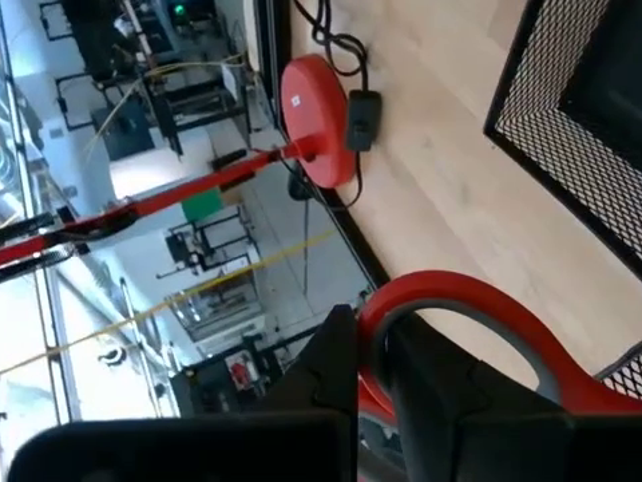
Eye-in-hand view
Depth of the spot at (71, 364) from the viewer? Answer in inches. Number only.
129.2

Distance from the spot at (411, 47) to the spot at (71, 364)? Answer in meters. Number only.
3.753

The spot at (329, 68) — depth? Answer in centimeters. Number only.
32.9

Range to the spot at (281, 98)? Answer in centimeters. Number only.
43.1

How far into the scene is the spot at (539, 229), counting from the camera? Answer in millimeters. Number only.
207

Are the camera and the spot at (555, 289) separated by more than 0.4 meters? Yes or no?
No.

